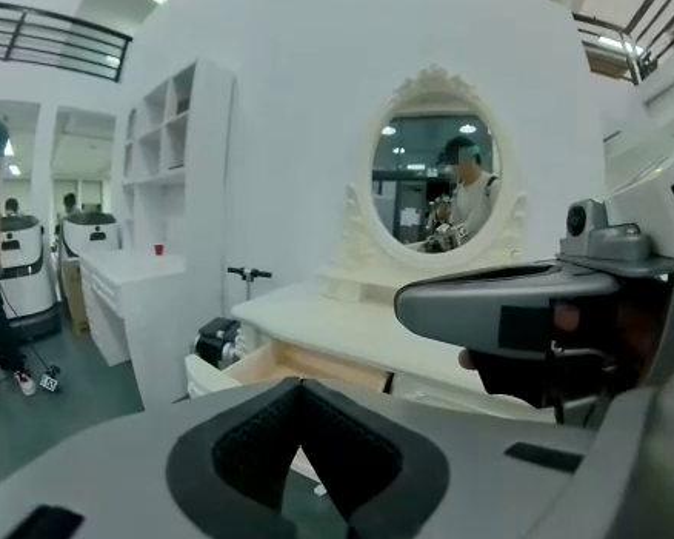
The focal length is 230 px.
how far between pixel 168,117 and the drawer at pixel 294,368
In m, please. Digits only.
1.427
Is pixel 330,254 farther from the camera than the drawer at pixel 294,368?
Yes.
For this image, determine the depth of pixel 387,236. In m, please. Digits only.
0.835
